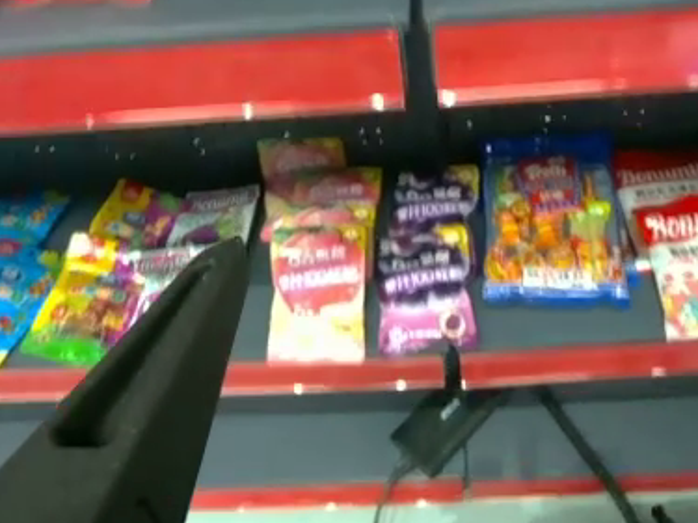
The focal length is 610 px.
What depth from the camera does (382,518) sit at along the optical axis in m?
0.988

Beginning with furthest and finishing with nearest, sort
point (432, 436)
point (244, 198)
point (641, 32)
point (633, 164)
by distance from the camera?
point (432, 436) → point (244, 198) → point (633, 164) → point (641, 32)

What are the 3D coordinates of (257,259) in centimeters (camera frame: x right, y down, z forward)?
(-10.9, 0.0, 77.9)

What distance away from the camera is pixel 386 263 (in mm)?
711

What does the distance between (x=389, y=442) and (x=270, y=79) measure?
72.8 cm

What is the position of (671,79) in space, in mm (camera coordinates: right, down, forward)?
(172, -98, 309)

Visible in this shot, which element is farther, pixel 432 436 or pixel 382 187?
pixel 432 436

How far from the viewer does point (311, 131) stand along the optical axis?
0.794 m

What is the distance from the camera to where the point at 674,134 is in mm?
730

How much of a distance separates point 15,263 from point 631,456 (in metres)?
0.926

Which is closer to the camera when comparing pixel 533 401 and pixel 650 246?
pixel 650 246

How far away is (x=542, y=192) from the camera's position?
0.691 metres

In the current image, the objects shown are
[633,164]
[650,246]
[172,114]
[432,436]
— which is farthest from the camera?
[432,436]

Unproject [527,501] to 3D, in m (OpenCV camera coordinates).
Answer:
(0.293, 0.397, 0.955)

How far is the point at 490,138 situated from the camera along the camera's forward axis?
2.484 feet

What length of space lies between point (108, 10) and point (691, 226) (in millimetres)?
571

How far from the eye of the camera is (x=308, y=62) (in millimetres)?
342

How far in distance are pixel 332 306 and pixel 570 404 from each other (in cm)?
49.8

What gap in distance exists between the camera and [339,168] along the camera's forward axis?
79.5cm

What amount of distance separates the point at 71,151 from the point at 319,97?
0.648 m

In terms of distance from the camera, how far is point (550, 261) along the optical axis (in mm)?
643

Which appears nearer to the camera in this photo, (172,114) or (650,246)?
(172,114)

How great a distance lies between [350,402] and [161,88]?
2.385 feet
